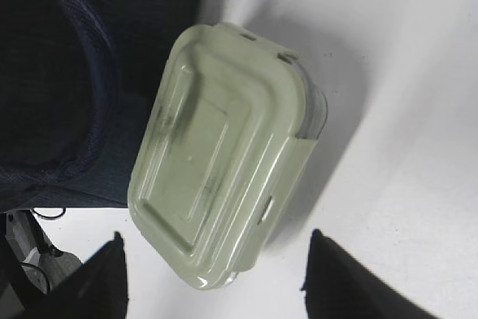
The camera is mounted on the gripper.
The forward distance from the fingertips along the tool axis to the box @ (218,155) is 10.4cm.
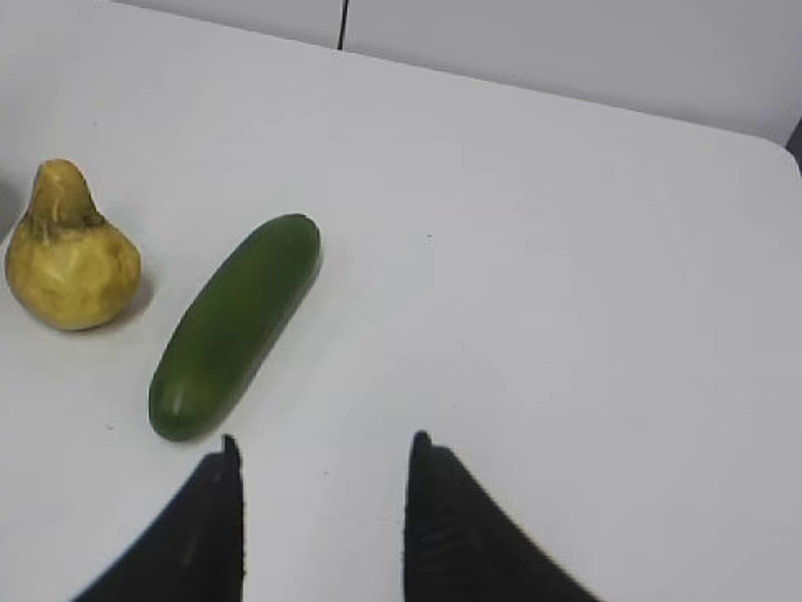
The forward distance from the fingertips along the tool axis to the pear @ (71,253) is 30.7cm.
